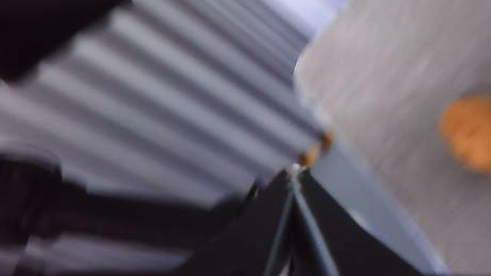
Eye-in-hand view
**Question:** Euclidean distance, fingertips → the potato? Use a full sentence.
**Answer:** The potato lies roughly 365 mm from the fingertips.

